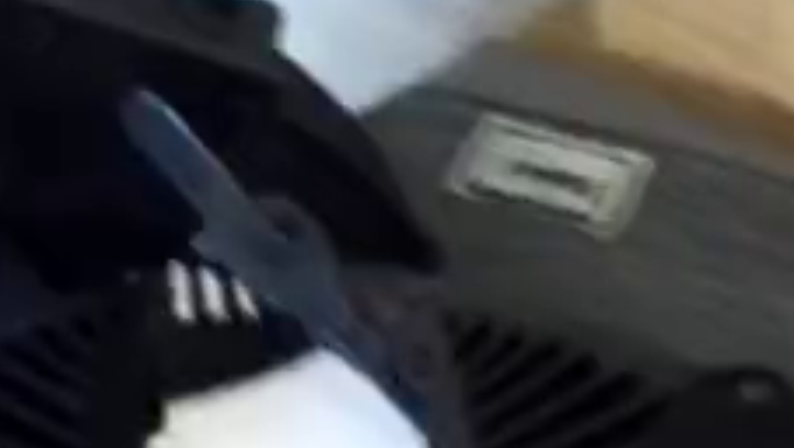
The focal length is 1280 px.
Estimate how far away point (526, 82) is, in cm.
28.7
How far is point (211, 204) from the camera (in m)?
0.214
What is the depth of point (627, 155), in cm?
26.3
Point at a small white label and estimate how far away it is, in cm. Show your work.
Pixel: (526, 162)
Opposite edges: (461, 147), (639, 200)
Size in pixels = sqrt((639 - 461)**2 + (200 - 147)**2) = 186 px
Physical size ~ 4.0 cm
Distance from the camera = focal length * physical size / size in pixels = 1280 * 4.0 / 186 = 27.5 cm
